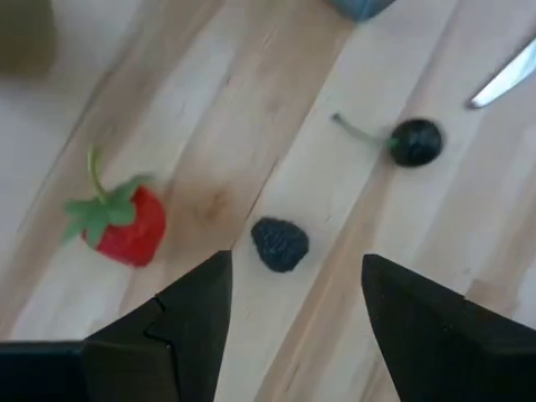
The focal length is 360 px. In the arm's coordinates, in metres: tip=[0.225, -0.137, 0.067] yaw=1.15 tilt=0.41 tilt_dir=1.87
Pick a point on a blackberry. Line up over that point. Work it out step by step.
Blackberry: at (279, 242)
Where the gripper would land: (244, 234)
Offset right in the picture ≈ 0.015 m
Offset up in the picture ≈ -0.003 m
Picture right, in the arm's axes = (cos(yaw), sin(yaw)) = (cos(1.15), sin(1.15)) = (0.408, 0.913)
Picture up, in the arm's axes = (-sin(yaw), cos(yaw)) = (-0.913, 0.408)
Move = offset right × picture right + offset up × picture up = 0.015 × (0.408, 0.913) + (-0.003) × (-0.913, 0.408) = (0.009, 0.012) m
Goal = tip + move = (0.225, -0.137) + (0.009, 0.012) = (0.234, -0.125) m
Distance to move = √(0.009² + 0.012²) = 0.015 m
Already lined up (within 0.02 m)? 0.015 < 0.02, so yes
